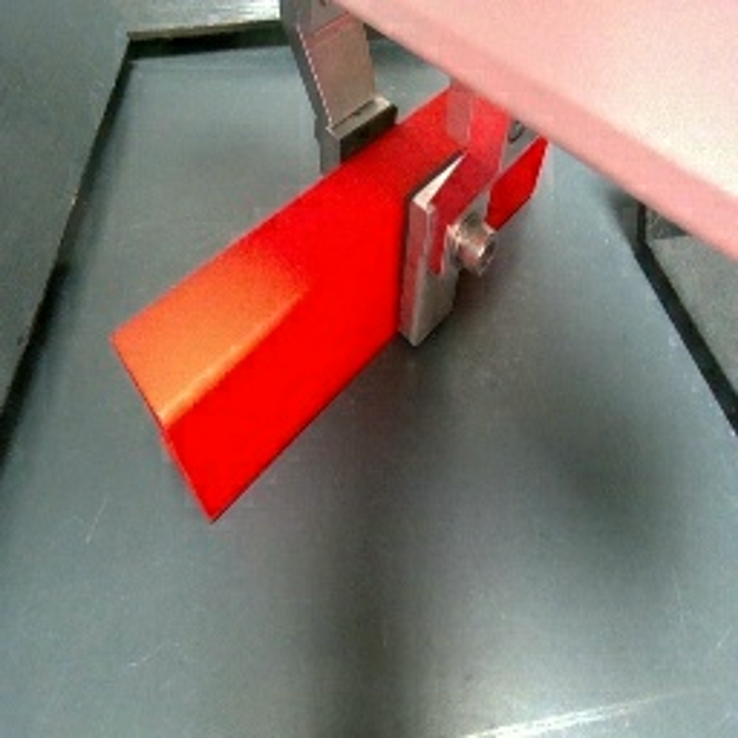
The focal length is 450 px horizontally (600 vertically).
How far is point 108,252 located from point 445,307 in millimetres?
123

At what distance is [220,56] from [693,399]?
0.242 metres

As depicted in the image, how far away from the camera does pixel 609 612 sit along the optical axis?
4.13 inches

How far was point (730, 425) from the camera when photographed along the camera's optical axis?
5.06 inches

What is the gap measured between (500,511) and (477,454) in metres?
0.014

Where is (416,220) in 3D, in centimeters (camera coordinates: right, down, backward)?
(1.7, -3.3, -13.3)

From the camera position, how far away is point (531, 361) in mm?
140

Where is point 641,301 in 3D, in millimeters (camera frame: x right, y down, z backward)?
(95, -18, -152)

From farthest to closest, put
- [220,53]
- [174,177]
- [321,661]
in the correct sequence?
[220,53]
[174,177]
[321,661]

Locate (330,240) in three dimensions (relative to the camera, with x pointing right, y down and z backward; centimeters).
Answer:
(-0.9, -2.8, -12.8)

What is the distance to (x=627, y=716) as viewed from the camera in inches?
3.74

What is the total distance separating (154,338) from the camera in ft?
0.369

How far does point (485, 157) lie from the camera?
0.431 feet

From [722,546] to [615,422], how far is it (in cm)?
3.3

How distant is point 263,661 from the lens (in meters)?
0.101

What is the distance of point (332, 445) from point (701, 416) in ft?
0.352

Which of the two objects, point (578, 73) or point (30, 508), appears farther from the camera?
point (30, 508)

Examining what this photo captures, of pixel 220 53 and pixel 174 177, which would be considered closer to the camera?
pixel 174 177

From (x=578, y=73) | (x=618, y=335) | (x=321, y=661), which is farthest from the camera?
(x=618, y=335)

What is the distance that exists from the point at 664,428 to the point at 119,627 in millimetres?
149

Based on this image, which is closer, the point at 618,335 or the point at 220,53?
the point at 618,335

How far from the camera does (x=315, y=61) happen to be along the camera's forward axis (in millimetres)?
135

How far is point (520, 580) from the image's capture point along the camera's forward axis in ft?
0.356
